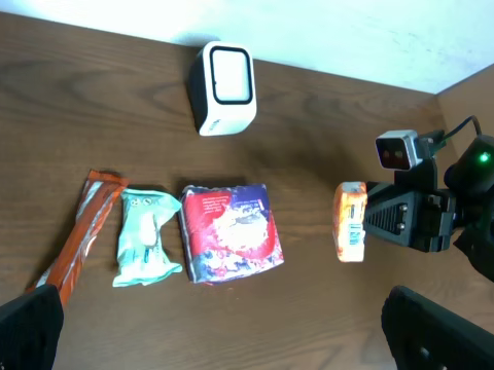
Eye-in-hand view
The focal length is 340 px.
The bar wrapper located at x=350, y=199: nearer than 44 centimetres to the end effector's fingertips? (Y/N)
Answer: Y.
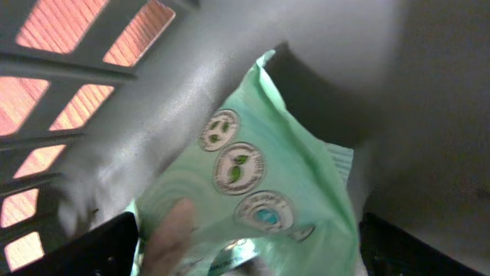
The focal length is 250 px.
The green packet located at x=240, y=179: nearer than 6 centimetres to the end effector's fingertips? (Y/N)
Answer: Y.
